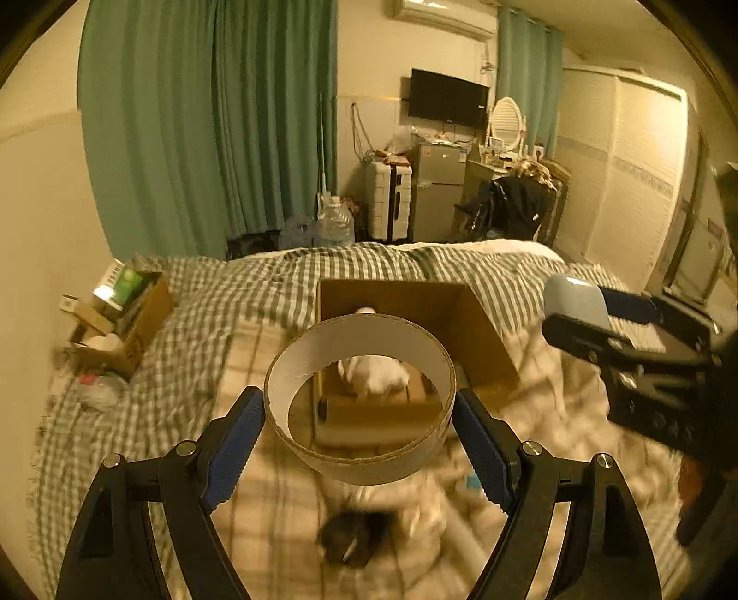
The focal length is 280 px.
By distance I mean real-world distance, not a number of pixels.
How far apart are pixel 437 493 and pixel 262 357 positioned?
26.1cm

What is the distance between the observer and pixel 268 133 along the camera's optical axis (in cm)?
178.6

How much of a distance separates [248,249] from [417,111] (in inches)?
68.27

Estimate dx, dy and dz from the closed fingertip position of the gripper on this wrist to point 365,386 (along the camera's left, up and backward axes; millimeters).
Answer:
(-8, -44, -184)

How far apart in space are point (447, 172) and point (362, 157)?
69.1cm

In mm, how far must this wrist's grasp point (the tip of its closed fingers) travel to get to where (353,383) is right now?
205

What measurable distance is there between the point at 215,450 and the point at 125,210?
108.4cm

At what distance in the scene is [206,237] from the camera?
5.181ft

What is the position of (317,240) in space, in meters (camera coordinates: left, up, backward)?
(0.273, 0.498, -1.824)

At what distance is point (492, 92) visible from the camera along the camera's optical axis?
5.675 ft

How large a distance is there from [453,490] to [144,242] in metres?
1.20

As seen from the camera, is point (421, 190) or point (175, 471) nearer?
point (175, 471)

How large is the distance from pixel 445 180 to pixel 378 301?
6.190 ft

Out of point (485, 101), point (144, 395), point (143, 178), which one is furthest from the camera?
point (485, 101)

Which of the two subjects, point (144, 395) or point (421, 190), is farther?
point (421, 190)

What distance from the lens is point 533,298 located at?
46.9 centimetres

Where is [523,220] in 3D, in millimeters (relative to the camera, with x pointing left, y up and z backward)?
(-903, 519, -1301)

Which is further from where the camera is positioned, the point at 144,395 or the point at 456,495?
the point at 144,395

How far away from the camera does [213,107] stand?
1485 millimetres

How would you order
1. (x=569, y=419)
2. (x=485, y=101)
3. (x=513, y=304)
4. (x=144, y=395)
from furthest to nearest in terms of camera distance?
(x=485, y=101), (x=513, y=304), (x=144, y=395), (x=569, y=419)

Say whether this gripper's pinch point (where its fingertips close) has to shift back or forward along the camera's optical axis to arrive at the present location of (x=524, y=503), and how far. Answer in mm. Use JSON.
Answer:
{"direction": "back", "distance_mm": 82}

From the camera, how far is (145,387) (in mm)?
341

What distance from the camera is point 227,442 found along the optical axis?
0.240 feet

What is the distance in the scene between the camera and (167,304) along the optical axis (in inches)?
18.68

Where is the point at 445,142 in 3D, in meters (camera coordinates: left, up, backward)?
(-0.655, 1.308, -1.783)

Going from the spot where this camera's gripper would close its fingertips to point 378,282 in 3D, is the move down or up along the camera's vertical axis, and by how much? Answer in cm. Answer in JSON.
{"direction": "up", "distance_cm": 8.0}

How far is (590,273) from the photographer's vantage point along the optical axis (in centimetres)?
61.2
